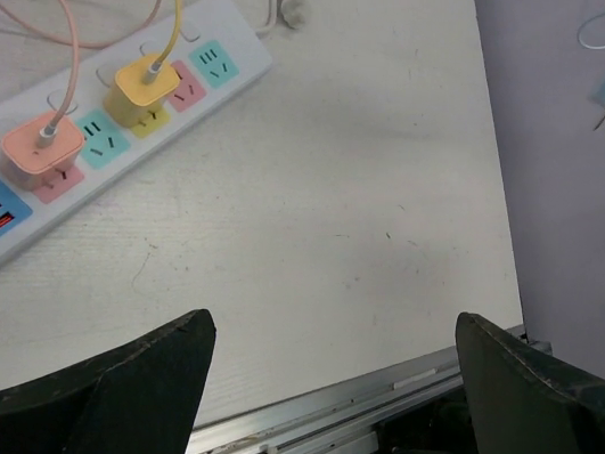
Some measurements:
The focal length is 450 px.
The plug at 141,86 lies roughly 10.1 inches from the fingertips.
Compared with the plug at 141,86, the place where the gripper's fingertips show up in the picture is lower.
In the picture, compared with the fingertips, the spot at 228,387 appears lower.
